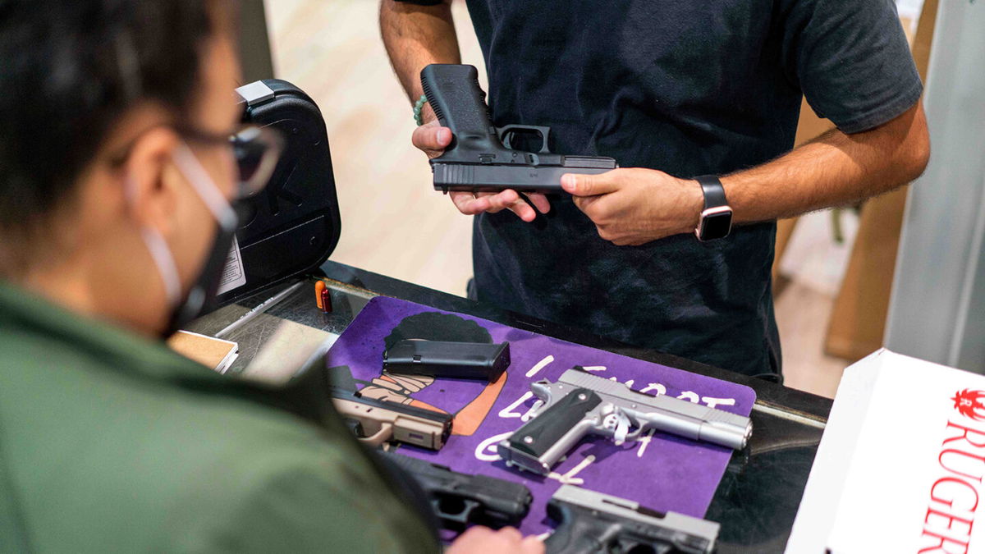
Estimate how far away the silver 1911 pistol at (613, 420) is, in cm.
106.1
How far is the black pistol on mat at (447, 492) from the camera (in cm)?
94.1
